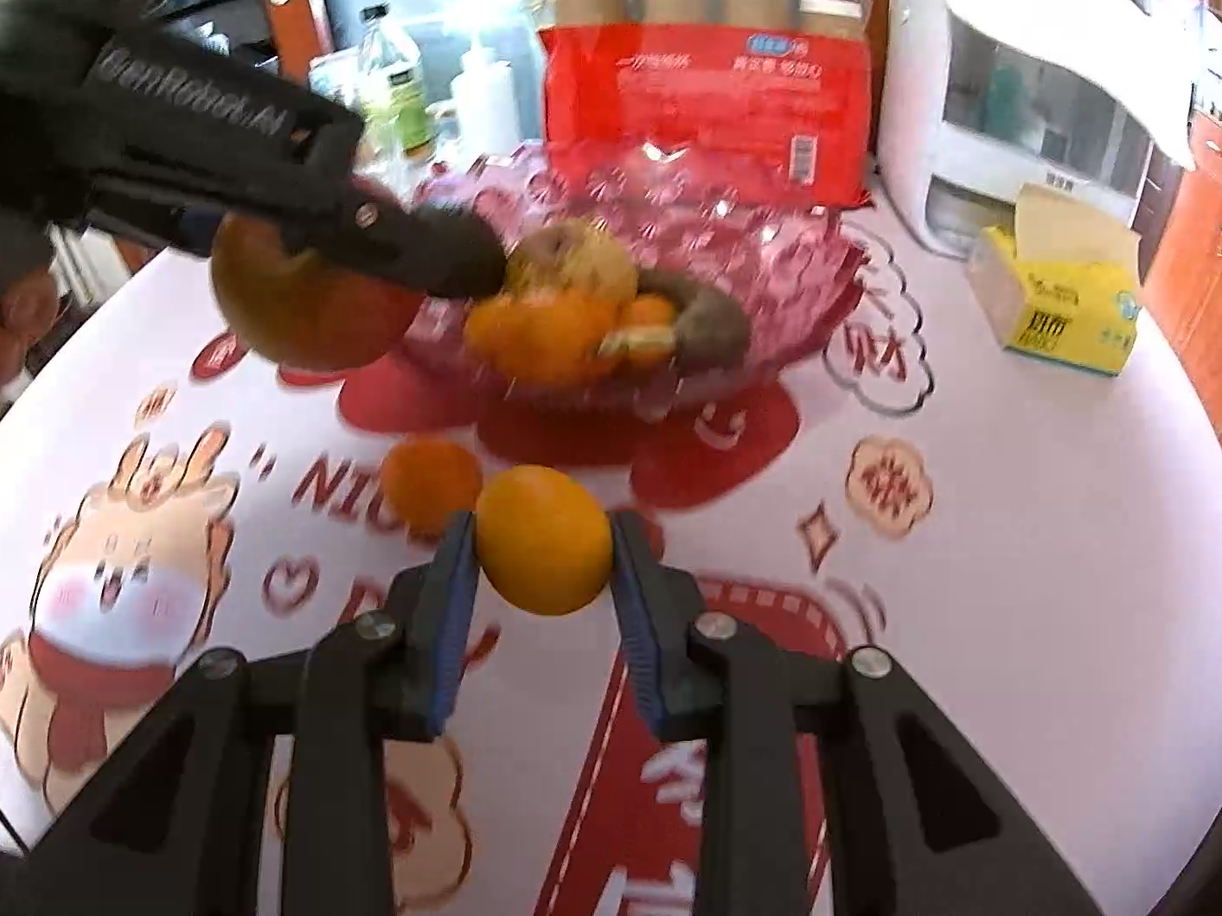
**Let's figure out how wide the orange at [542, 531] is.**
Roughly 2.8 cm.

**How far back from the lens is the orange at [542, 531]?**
I'd say 10.4 cm.

